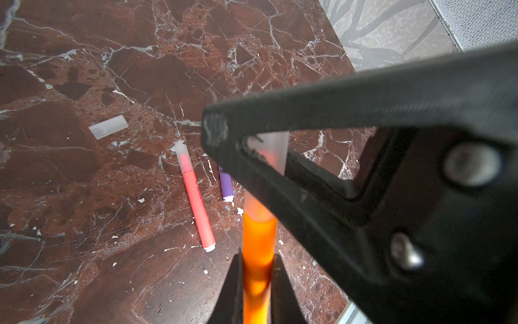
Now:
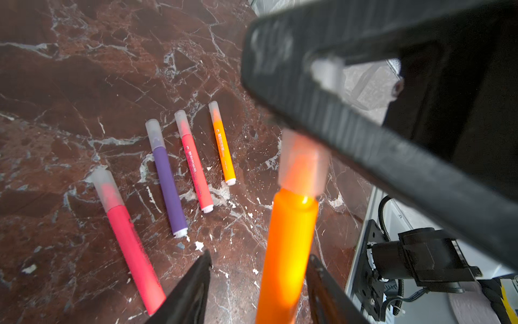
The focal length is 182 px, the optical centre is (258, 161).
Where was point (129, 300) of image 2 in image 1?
[192, 235]
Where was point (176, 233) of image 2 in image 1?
[225, 198]
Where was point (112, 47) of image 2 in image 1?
[191, 46]
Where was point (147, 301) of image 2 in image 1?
[203, 240]
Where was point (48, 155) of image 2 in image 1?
[151, 128]
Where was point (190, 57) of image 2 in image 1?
[249, 51]
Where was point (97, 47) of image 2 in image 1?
[182, 46]
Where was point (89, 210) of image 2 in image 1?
[172, 170]
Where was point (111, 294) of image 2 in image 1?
[182, 228]
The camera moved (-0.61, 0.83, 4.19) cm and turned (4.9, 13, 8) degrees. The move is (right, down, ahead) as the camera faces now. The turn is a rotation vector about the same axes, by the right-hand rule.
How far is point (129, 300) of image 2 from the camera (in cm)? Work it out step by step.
Same point in image 1: (192, 235)
Lens distortion: small, but non-square pixels can throw off triangulation
Depth ≈ 15.9 cm
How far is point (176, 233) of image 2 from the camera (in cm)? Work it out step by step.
Same point in image 1: (225, 198)
Lens distortion: small
Without the rotation = (225, 198) rotated by (-4.9, -13, -8) degrees = (186, 225)
Shift in x = 186 - 176 = 10 px
Pixels from centre = 186 - 258 = -72 px
Depth = (focal length · move right - pixels from centre · move ahead) / shift = (182 · (-0.61) - (-72) · 4.19) / 10 = (-111.02 - (-301.68)) / 10 = 190.66 / 10 = 19.1 cm
